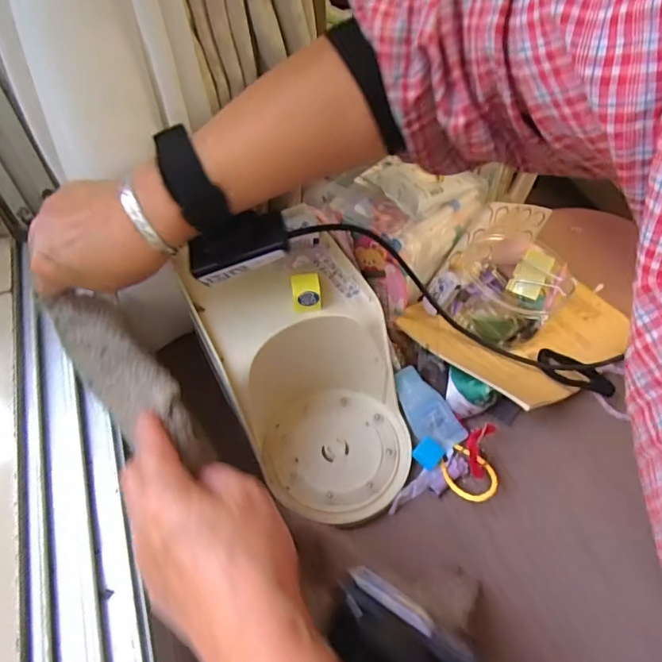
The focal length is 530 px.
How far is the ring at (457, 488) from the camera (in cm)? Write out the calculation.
Edge pixels: (443, 460), (490, 498)
Real size ≈ 4.8 cm
Size in pixels = √((490 - 443)² + (498 - 460)²) = 60 px
Distance = focal length × real size / size in pixels = 530 × 4.8 / 60 = 42.4 cm
